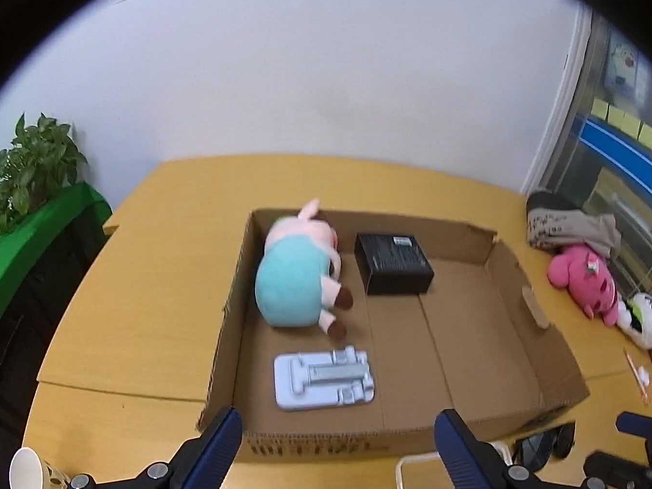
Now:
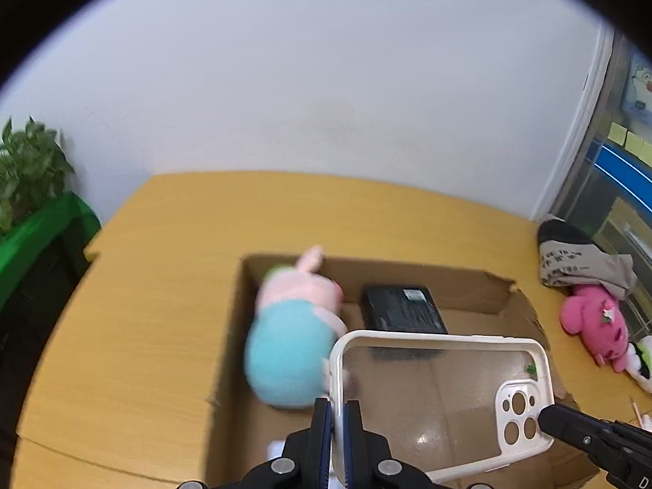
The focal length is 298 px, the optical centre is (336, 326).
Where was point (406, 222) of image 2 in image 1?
[398, 192]
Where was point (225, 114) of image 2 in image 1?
[230, 102]
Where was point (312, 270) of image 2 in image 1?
[312, 217]
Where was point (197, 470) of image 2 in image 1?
[208, 382]
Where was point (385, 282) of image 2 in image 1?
[376, 232]
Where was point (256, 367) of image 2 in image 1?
[264, 286]
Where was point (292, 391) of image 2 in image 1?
[295, 306]
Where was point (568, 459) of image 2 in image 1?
[558, 387]
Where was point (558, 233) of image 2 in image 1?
[545, 202]
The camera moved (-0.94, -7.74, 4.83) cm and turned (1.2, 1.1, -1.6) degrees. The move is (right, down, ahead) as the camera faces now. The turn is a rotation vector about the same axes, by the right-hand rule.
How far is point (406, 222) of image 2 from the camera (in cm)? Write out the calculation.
Same point in image 1: (398, 192)
Lens distortion: too large to triangulate
Estimated depth: about 63.4 cm
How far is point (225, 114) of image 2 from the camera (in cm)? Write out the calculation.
Same point in image 1: (230, 102)
Lens distortion: too large to triangulate
Estimated depth: about 56.2 cm
